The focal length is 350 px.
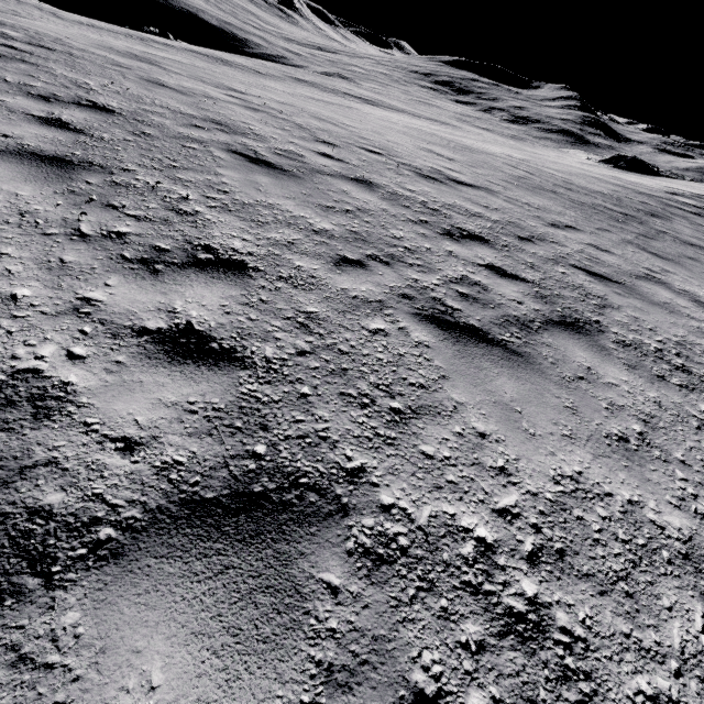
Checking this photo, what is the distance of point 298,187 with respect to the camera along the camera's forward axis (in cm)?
498

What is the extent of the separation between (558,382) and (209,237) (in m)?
3.50

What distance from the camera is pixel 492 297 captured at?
4.12 meters

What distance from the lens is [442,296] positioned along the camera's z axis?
379 cm

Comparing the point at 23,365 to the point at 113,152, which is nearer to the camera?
the point at 23,365

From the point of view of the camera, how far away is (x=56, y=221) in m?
2.84

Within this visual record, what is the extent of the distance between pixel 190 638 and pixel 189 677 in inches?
4.2

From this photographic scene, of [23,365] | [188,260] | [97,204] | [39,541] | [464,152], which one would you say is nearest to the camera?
[39,541]

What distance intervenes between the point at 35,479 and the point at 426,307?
3.06m

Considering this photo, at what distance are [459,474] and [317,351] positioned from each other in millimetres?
1259

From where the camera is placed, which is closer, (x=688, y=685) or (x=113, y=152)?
(x=688, y=685)

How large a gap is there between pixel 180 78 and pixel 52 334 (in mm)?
9705

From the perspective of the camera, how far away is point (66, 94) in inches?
197

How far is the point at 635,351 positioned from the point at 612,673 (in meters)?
3.64

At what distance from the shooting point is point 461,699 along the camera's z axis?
137 centimetres

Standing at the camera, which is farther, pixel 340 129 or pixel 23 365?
pixel 340 129

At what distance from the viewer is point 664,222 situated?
12664 millimetres

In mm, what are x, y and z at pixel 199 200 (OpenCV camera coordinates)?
(-1656, -1644, 3826)

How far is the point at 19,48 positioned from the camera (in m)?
6.25

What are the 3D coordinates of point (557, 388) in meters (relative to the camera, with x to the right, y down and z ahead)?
(1.81, 0.33, 3.11)

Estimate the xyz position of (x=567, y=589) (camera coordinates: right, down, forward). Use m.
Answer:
(1.10, 1.22, 1.81)

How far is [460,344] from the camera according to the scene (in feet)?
10.5

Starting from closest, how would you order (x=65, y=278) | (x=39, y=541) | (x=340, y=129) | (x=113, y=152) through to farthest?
(x=39, y=541)
(x=65, y=278)
(x=113, y=152)
(x=340, y=129)
